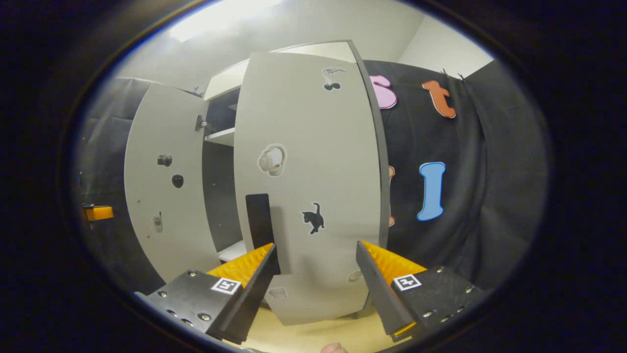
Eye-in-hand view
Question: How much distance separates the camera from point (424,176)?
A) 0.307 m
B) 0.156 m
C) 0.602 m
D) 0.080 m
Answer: C) 0.602 m

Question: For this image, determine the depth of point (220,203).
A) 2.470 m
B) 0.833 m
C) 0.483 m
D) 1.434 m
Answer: C) 0.483 m

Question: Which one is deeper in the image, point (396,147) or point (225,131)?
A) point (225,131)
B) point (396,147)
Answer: B) point (396,147)

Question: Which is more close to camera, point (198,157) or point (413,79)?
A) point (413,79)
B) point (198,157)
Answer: B) point (198,157)

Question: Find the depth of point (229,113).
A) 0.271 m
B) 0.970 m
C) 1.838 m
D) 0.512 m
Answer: D) 0.512 m

